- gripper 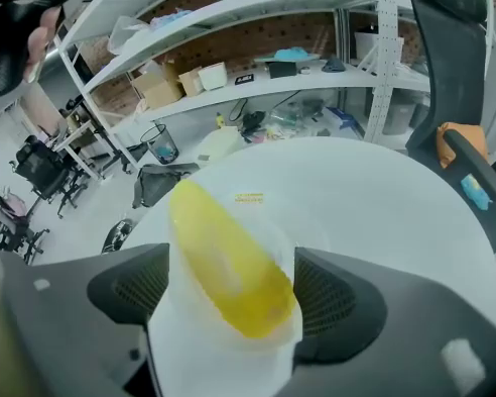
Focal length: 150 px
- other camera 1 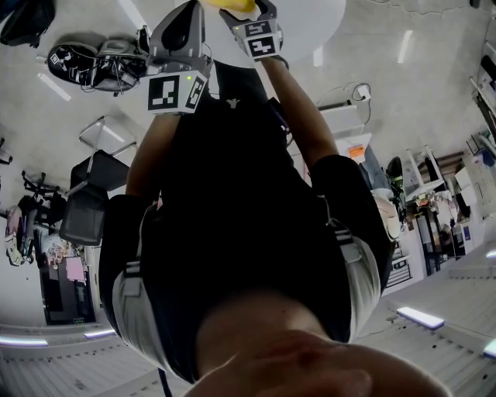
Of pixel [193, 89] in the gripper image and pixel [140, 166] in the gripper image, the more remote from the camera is pixel [140, 166] in the gripper image.
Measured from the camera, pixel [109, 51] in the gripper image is 706 millimetres away.
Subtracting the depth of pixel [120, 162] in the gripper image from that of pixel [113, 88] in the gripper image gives -610 millimetres.
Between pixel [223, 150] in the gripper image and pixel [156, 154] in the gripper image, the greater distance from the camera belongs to pixel [156, 154] in the gripper image.
